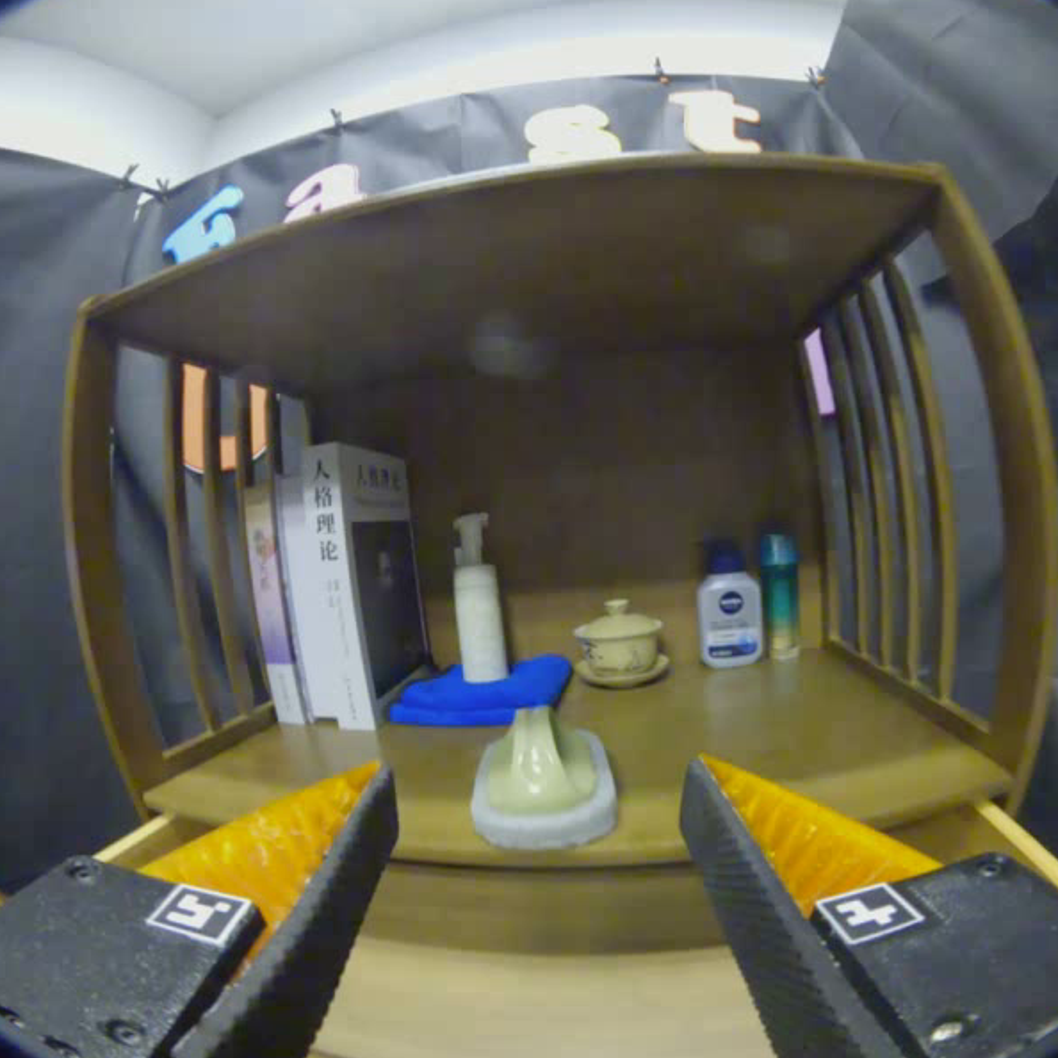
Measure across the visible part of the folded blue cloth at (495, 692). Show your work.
Actual size: about 15.4 cm
Endpoints: (391, 706), (566, 684)
Size in the image = sqrt((566 - 391)^2 + (706 - 684)^2) = 176 px
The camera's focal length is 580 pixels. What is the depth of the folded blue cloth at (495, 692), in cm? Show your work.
Distance from the camera = focal length * actual size / size in the image = 580 * 15.4 / 176 = 50.8 cm
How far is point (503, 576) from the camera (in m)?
0.587
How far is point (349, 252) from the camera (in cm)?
29.5
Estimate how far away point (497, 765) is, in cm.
28.4
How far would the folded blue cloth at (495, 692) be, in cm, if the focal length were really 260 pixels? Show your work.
Distance from the camera = focal length * actual size / size in the image = 260 * 15.4 / 176 = 22.8 cm
